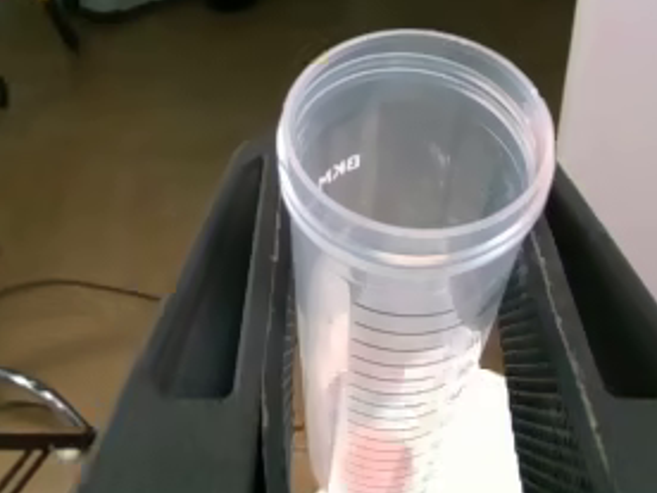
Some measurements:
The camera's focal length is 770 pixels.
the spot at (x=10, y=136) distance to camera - 2262 millimetres
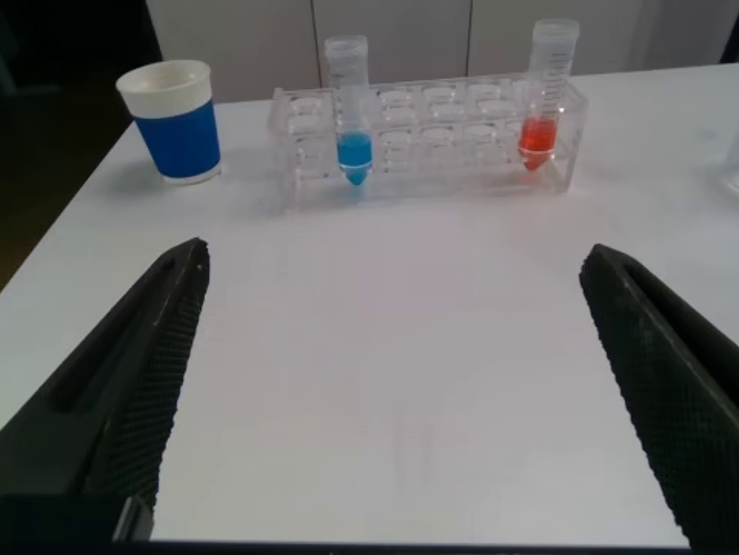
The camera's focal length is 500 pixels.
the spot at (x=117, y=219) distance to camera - 418 millimetres
